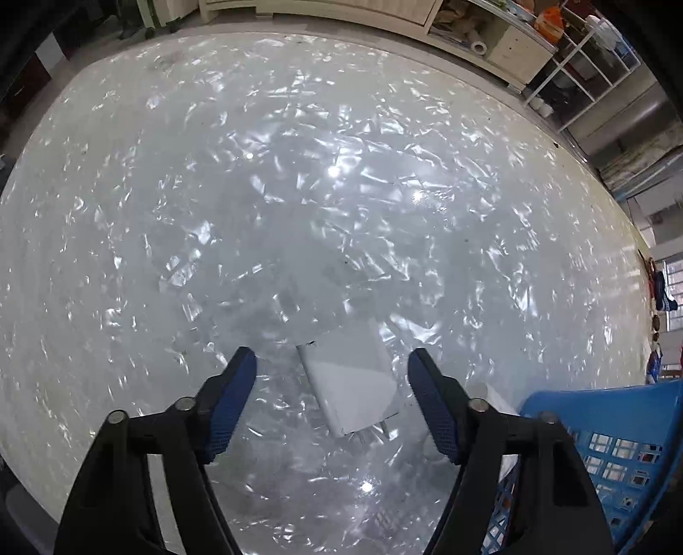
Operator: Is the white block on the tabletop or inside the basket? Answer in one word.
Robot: Tabletop
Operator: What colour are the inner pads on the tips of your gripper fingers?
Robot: Dark blue
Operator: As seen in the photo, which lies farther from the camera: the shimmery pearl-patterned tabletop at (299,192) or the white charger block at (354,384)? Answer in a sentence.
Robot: That's the shimmery pearl-patterned tabletop.
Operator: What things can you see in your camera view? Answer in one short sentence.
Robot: I can see a white block on a shiny tabletop, a plastic basket, my two gripper fingers, and wooden furniture and a white rack in the background.
